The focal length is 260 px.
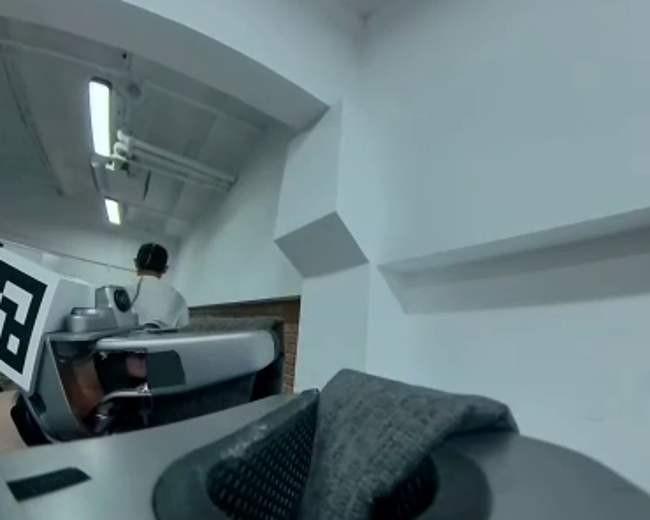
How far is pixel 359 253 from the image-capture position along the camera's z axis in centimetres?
87.7

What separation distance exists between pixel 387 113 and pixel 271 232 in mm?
1058

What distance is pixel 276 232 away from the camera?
113.2 cm

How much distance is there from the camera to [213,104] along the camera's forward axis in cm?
229.1

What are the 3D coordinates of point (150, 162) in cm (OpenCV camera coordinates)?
(-207.3, -116.1, 271.9)

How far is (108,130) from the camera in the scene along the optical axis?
2.119m

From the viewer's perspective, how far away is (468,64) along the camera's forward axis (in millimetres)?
749

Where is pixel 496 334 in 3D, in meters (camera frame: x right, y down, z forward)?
(0.477, 0.208, 0.650)

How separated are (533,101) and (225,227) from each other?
2.697 meters

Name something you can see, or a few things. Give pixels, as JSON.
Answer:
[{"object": "woven cloth", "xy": [350, 469]}]

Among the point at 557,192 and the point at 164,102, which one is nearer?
the point at 557,192

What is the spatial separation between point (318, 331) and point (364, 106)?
102.8 cm

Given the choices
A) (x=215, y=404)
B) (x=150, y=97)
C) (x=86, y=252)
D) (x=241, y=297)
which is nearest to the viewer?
(x=215, y=404)

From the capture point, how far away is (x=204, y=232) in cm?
352.5

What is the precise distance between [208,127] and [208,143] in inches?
8.41

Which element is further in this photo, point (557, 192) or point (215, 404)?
point (557, 192)

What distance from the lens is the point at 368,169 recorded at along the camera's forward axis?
961 millimetres

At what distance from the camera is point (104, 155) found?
8.094 ft
